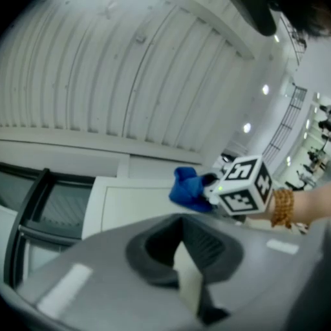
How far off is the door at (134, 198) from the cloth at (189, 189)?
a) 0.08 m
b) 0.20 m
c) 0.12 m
c)
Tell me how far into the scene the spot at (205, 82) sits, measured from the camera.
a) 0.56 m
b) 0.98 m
b)
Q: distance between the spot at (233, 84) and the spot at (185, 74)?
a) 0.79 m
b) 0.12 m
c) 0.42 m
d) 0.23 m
a)
